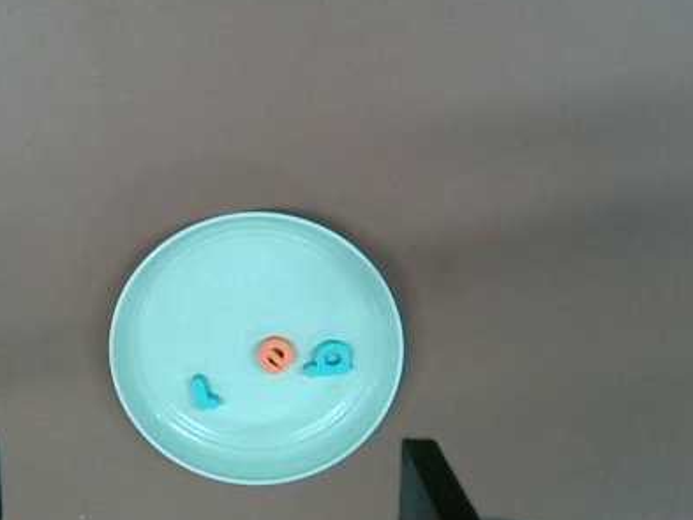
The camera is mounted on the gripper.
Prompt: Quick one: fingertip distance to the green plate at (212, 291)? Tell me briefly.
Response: About 30.6 centimeters from the green plate at (212, 291).

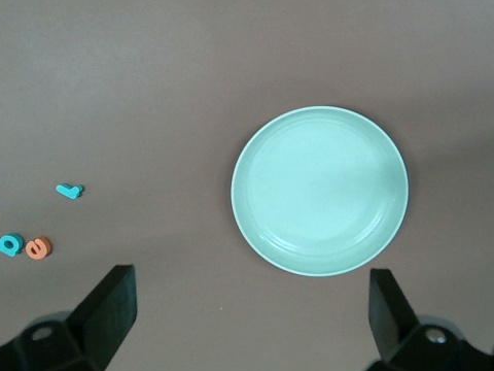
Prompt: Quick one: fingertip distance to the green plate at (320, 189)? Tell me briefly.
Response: About 30.5 centimeters from the green plate at (320, 189).

